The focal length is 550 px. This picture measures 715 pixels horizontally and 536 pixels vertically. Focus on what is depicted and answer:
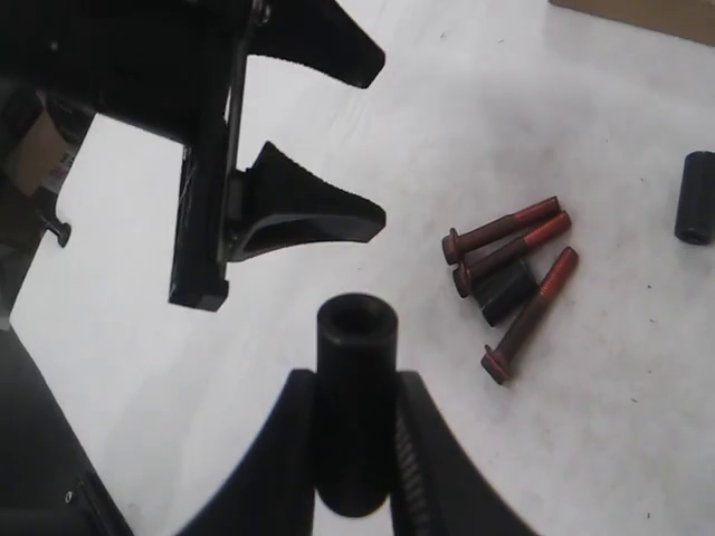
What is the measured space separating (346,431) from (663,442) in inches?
8.38

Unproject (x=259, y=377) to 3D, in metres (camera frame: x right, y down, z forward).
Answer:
(-0.080, 0.096, 0.388)

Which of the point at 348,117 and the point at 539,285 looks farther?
the point at 348,117

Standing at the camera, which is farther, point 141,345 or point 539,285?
point 141,345

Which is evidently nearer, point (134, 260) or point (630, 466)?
point (630, 466)

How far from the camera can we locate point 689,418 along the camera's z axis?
25.2cm

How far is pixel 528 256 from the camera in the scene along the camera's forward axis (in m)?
0.31

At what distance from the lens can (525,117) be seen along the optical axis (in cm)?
34.1

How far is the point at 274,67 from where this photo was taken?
481 millimetres

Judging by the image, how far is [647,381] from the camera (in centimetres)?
26.6

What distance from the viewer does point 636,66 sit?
31.3 cm

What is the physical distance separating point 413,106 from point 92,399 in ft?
1.19

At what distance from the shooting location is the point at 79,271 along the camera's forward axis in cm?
54.1

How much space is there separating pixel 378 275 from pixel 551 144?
13.5cm

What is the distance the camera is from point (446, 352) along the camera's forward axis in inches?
12.70

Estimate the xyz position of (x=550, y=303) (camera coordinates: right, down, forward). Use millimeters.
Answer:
(96, 33, 298)

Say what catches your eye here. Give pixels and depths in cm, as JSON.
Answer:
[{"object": "held sleeve", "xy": [355, 336], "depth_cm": 10.1}]

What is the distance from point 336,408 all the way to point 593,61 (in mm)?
297
